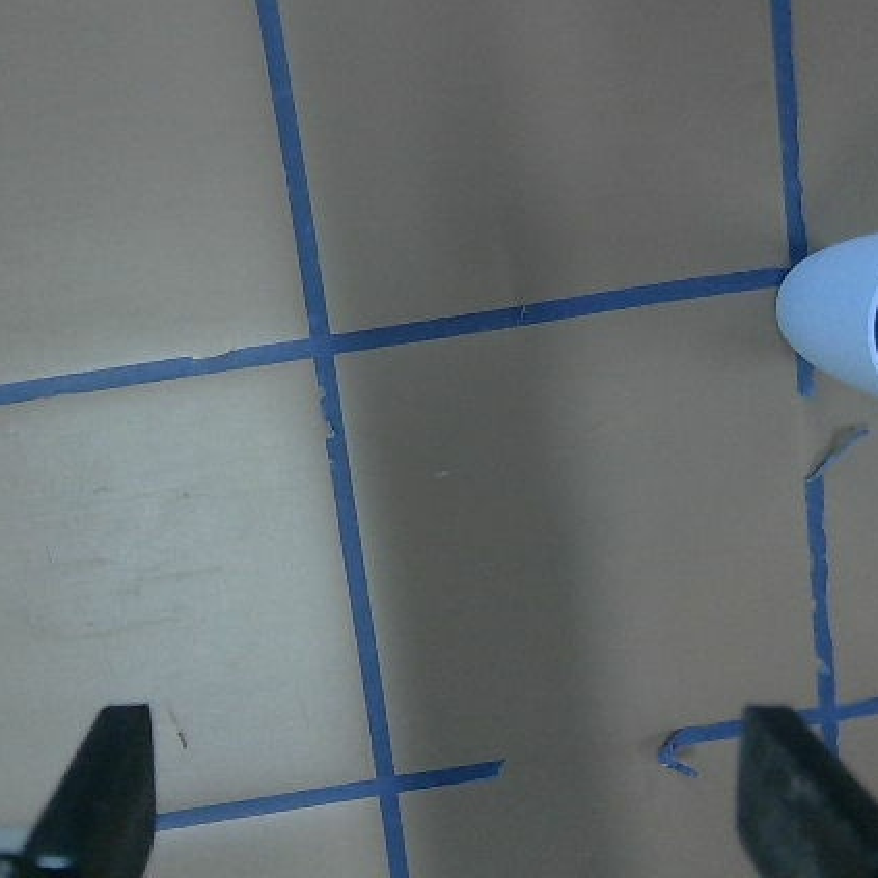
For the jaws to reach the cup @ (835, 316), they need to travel 18 centimeters to the right, 6 centimeters up and 26 centimeters forward.
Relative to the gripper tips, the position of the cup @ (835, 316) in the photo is higher.
